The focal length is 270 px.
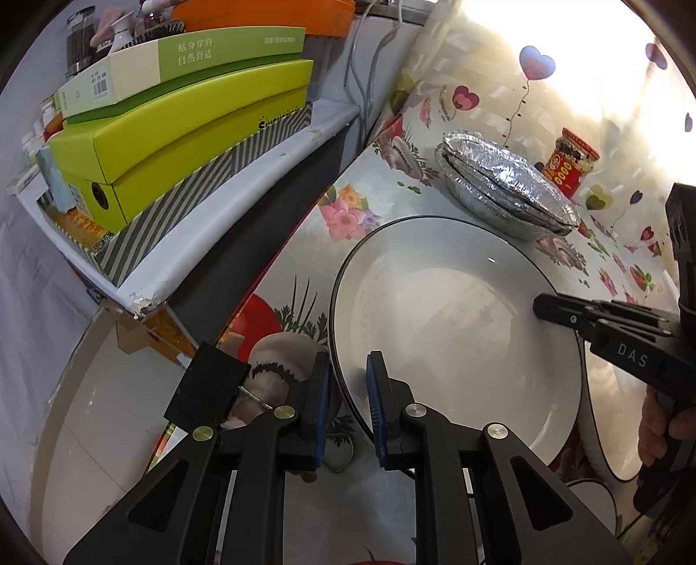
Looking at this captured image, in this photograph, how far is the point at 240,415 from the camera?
0.12 meters

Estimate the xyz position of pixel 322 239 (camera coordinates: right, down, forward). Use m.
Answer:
(-0.017, -0.036, 0.184)

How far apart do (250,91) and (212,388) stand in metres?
0.24

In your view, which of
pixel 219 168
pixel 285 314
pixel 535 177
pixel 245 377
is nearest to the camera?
pixel 245 377

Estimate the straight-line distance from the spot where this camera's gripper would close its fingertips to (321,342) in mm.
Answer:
22

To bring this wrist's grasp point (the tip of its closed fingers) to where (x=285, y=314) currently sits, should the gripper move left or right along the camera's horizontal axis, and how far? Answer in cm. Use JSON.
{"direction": "left", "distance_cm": 3.5}

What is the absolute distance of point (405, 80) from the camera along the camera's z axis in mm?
279

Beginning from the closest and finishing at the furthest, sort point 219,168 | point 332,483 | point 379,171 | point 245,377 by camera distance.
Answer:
point 332,483, point 245,377, point 219,168, point 379,171

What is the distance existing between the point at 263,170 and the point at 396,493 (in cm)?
28.6

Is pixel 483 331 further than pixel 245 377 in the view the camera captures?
Yes

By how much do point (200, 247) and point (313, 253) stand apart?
91 millimetres

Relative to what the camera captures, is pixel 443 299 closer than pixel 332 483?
No

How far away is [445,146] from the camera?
0.23m

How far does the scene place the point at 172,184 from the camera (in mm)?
157

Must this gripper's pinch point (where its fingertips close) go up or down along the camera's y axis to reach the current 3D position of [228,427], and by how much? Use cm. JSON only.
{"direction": "down", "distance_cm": 3.3}

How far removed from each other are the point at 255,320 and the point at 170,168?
0.13 m

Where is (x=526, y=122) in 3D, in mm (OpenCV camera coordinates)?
(316, -297, 318)

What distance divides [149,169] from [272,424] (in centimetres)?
17.4

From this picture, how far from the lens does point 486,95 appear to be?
317mm

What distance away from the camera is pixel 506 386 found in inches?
5.67

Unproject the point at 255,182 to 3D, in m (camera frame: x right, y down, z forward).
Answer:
(-0.087, -0.104, 0.231)

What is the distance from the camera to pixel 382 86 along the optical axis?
14.93 inches

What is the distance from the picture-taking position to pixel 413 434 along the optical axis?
0.236 feet

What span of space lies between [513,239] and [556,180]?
0.14m

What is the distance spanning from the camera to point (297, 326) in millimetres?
149

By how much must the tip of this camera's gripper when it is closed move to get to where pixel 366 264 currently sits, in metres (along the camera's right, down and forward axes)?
(0.012, -0.050, 0.018)

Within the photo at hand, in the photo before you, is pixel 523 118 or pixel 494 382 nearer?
pixel 494 382
